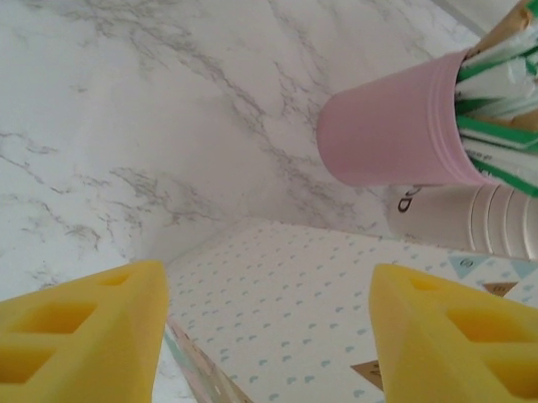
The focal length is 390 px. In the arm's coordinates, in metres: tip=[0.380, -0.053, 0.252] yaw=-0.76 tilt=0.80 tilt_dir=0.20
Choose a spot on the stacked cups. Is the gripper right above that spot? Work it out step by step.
Stacked cups: pixel (493, 223)
Going straight down, the gripper lands at: (114, 229)
Offset right in the picture ≈ 0.282 m
Offset up in the picture ≈ 0.008 m
Picture right, in the arm's axes = (cos(yaw), sin(yaw)) = (cos(-0.76), sin(-0.76)) = (0.725, -0.689)
Picture up, in the arm's axes = (-sin(yaw), cos(yaw)) = (0.689, 0.725)
Move = offset right · picture right + offset up · picture up = 0.282 · (0.725, -0.689) + 0.008 · (0.689, 0.725) = (0.210, -0.188) m
Target = tip + move = (0.380, -0.053) + (0.210, -0.188) = (0.590, -0.241) m
Length of the move = √(0.210² + (-0.188)²) = 0.282 m
Lined up (within 0.02 m)? 0.282 ≥ 0.02, so no
